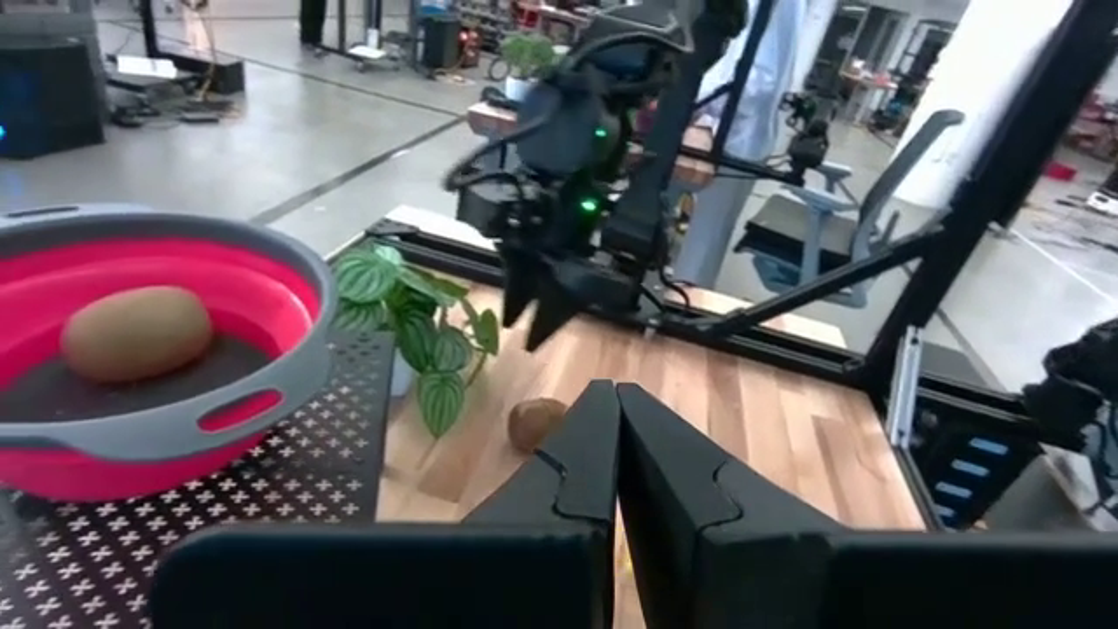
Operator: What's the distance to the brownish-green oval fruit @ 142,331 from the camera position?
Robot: ~31.4 cm.
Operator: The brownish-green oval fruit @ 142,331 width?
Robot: ~4.9 cm.
